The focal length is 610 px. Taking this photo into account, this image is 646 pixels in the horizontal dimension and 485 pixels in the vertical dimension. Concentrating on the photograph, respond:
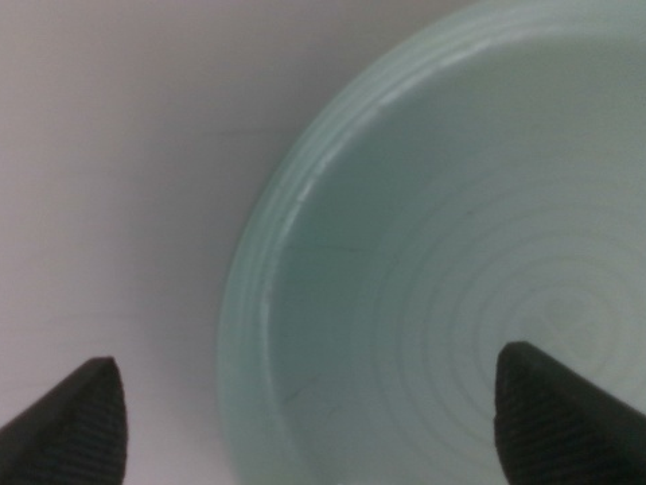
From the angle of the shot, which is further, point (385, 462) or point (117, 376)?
point (385, 462)

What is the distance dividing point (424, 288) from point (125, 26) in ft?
0.323

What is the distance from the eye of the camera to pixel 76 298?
15.7 centimetres

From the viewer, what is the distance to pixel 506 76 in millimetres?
148

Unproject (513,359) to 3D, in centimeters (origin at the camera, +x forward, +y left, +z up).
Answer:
(11.0, -3.4, -2.1)

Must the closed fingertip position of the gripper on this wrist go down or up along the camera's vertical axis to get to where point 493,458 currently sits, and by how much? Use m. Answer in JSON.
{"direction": "down", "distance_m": 0.030}

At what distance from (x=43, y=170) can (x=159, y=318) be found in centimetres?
4.7

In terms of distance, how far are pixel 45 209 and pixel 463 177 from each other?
0.346ft

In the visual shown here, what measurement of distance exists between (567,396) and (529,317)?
7.0cm

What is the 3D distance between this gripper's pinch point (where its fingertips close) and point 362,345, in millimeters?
44

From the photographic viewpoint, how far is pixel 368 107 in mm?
146

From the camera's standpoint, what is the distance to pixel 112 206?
15.3 cm

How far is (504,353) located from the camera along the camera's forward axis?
0.115m

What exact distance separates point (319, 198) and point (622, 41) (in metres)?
0.080

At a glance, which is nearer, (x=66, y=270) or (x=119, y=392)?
(x=119, y=392)

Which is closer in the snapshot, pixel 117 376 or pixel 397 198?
pixel 117 376

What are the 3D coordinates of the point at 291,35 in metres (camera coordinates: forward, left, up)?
(0.147, 0.008, 0.050)

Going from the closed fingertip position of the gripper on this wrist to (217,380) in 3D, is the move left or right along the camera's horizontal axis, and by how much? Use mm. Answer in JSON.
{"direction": "left", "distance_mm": 27}

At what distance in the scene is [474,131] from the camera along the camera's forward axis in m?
0.151

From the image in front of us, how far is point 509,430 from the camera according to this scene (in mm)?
114

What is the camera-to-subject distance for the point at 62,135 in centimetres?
14.9

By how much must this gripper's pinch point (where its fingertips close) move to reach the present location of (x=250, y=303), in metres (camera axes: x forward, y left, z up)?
(0.036, 0.018, 0.014)

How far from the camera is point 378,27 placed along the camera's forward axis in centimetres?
14.4

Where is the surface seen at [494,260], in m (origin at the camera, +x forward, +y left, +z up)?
(0.158, -0.044, -0.005)

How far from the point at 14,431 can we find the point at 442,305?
10.6 cm
